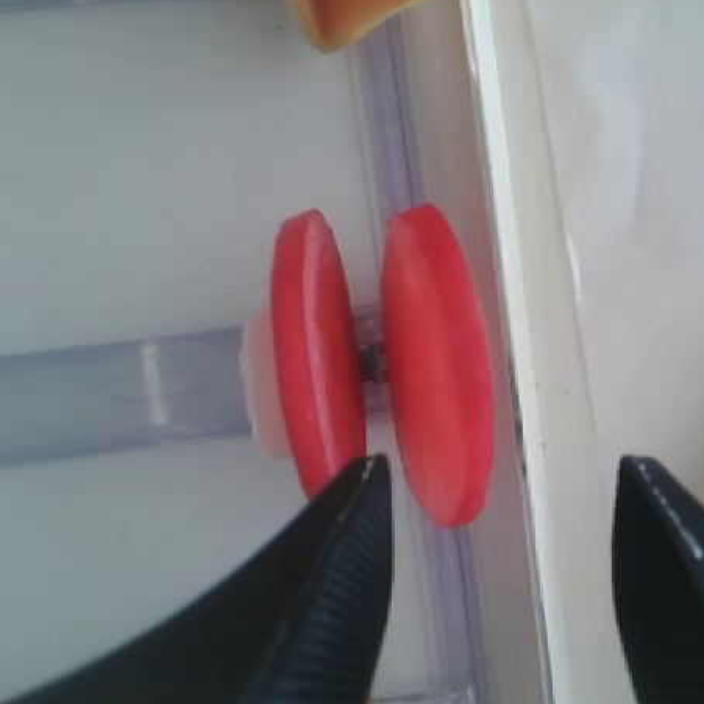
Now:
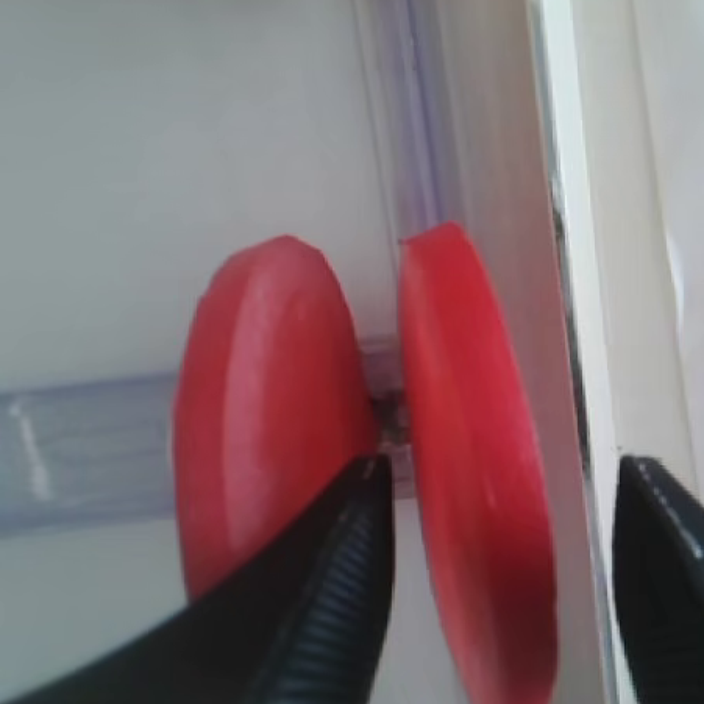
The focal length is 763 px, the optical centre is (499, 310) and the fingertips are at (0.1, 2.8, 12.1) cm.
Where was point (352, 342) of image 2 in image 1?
[348, 307]
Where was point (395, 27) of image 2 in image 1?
[381, 92]
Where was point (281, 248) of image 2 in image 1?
[315, 218]
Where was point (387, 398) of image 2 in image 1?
[370, 348]
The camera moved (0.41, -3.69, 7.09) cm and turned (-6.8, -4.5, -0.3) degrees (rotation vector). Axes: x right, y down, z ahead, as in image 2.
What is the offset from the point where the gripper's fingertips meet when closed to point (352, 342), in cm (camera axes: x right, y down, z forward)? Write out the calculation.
In image 1: (348, 307)
Lens distortion: small
Without the rotation = (348, 307) rotated by (6.8, 4.5, 0.3) degrees = (409, 216)
Parallax in y = 216 - 342 = -126 px
Pixels from centre = 216 - 310 = -94 px
Depth = (focal length · move down - pixels from centre · move ahead) / parallax = (763 · (-3.69) - (-94) · 7.09) / (-126) = (-2815.47 - (-666.46)) / (-126) = -2149.01 / (-126) = 17.1 cm
Right of the camera = (x - centre x) · depth / focal length = (352 - 499) · 17.1 / 763 = -3.3 cm
Down from the camera = (y - centre y) · depth / focal length = (342 - 310) · 17.1 / 763 = 0.7 cm
From the fingertips = (right, down, depth) - fingertips = (-3.3, 0.7, 17.1) - (0.1, 2.8, 12.1) = (-3.4, -2.1, 5.0) cm
Between the fingers? no
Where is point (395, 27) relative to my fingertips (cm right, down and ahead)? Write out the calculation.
In image 1: (381, 92)
Lens distortion: small
Without the rotation = (381, 92) rotated by (6.8, 4.5, 0.3) degrees = (440, -8)
Parallax in x = 440 - 395 = 45 px
Pixels from centre = 440 - 499 = -59 px
Depth = (focal length · move right - pixels from centre · move ahead) / parallax = (763 · 0.41 - (-59) · 7.09) / 45 = (312.83 - (-418.31)) / 45 = 731.14 / 45 = 16.2 cm
Right of the camera = (x - centre x) · depth / focal length = (395 - 499) · 16.2 / 763 = -2.2 cm
Down from the camera = (y - centre y) · depth / focal length = (27 - 310) · 16.2 / 763 = -6.0 cm
From the fingertips = (right, down, depth) - fingertips = (-2.2, -6.0, 16.2) - (0.1, 2.8, 12.1) = (-2.3, -8.8, 4.1) cm
Between the fingers? no
